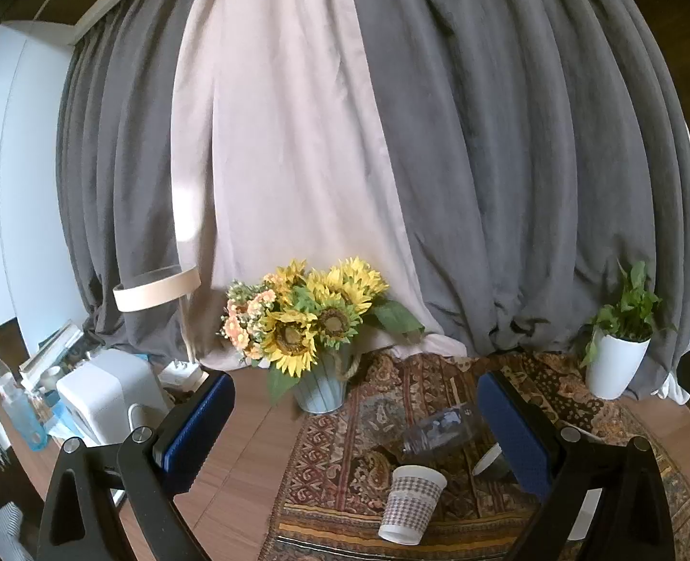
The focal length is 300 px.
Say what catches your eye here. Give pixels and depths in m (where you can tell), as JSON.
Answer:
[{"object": "pale ribbed vase", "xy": [320, 386], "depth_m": 0.488}, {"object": "checked paper cup", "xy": [412, 503], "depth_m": 0.261}, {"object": "white pot", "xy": [615, 346]}]

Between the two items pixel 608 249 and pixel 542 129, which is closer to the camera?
pixel 542 129

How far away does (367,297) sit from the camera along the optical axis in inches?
18.22

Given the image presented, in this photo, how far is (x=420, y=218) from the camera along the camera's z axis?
1.801 feet

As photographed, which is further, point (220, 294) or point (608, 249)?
point (220, 294)

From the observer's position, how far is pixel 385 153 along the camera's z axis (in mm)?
553

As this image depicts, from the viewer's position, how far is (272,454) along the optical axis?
417 mm

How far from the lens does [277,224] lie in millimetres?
550

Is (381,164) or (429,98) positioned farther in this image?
(381,164)

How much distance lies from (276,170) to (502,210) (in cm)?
42.1

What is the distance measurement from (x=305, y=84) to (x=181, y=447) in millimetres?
577

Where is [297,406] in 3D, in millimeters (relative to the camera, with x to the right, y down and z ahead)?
(-95, 247, 541)

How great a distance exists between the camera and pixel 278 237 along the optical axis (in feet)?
1.83

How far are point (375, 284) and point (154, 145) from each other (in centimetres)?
61.9

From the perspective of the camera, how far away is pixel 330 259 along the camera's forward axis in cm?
58.2

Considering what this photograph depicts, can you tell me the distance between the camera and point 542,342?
0.52 metres

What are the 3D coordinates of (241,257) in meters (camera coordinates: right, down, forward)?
(-0.209, -0.048, 0.571)

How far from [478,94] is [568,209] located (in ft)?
0.82
